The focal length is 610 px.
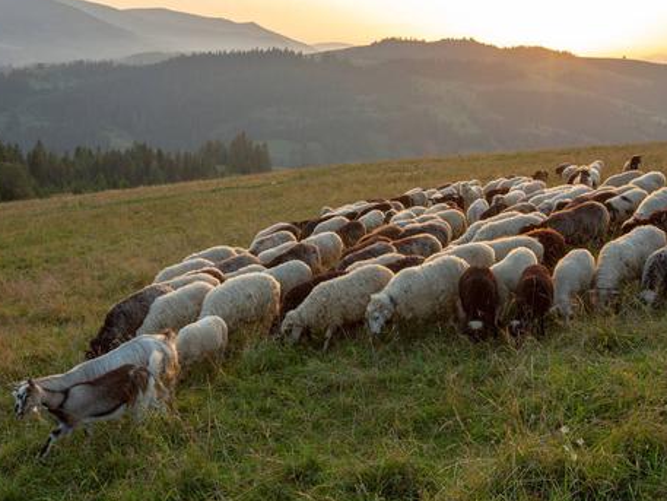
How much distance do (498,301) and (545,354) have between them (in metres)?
1.52

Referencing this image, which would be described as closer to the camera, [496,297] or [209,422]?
[209,422]

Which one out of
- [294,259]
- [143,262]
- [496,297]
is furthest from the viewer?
[143,262]

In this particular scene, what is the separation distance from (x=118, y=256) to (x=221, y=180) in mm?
30967

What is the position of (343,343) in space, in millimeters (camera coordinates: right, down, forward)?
(162, 1489, 9710)

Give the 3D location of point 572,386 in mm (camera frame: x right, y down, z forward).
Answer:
(2561, 1455, 6537)

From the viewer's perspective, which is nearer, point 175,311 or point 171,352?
point 171,352

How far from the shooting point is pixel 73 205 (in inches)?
1621

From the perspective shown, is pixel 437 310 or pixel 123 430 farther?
pixel 437 310

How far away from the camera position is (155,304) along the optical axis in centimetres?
1113

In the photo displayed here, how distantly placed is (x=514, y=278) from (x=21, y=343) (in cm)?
910

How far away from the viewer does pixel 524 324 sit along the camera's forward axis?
28.7ft

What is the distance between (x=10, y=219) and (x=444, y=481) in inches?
1445

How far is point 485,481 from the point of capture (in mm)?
5142

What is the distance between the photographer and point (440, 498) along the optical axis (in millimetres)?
5105

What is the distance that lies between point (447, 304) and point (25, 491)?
6494 millimetres

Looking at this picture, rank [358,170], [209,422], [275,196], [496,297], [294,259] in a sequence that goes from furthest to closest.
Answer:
[358,170] → [275,196] → [294,259] → [496,297] → [209,422]

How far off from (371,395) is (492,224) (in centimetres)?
772

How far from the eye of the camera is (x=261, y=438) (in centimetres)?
700

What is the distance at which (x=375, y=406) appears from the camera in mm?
7292

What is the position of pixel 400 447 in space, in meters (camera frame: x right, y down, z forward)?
(0.67, 1.98, 6.11)

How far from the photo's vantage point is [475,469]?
530 centimetres

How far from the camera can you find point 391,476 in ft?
18.7
